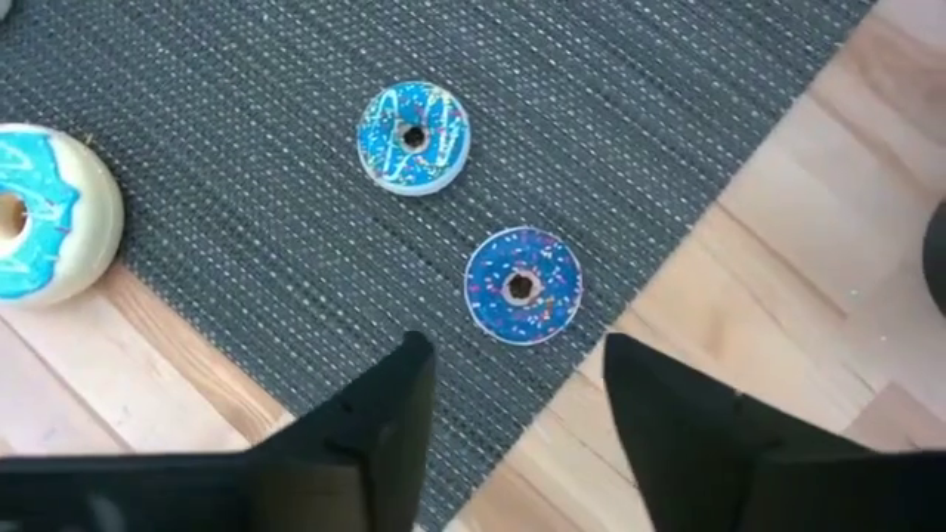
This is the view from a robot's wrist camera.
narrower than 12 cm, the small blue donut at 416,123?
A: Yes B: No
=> A
